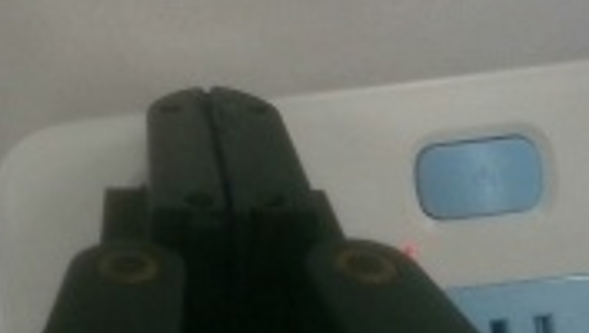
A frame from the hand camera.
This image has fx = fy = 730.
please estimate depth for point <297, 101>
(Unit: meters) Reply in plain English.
Point <297, 101> has a depth from the camera of 0.112 m.
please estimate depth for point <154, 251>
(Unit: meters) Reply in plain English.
Point <154, 251> has a depth from the camera of 0.074 m.
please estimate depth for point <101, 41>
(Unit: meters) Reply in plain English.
Point <101, 41> has a depth from the camera of 0.134 m.
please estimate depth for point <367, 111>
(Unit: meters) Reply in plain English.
Point <367, 111> has a depth from the camera of 0.113 m.
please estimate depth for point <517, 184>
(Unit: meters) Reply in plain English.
Point <517, 184> has a depth from the camera of 0.117 m.
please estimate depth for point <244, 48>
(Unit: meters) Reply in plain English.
Point <244, 48> has a depth from the camera of 0.139 m.
